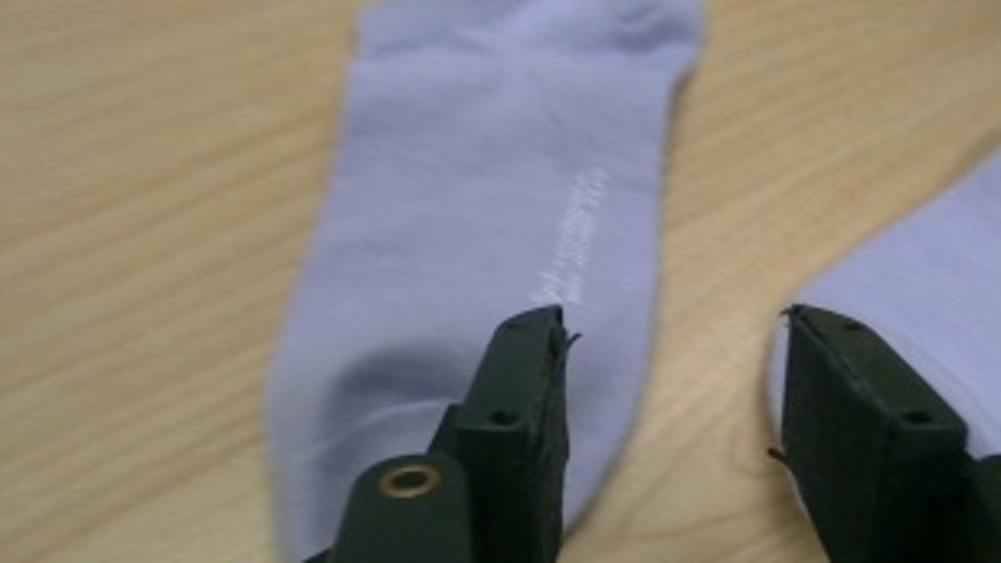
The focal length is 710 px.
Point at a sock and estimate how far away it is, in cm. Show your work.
Location: (489, 217)
Edges: (319, 229), (651, 287)
Apparent span = sqrt((651 - 319)^2 + (287 - 229)^2) = 337 px
True span: about 8.0 cm
Distance from the camera = focal length * true span / apparent span = 710 * 8.0 / 337 = 16.9 cm
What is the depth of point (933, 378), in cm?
16.2
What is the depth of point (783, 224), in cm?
18.1
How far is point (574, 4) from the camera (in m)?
0.203
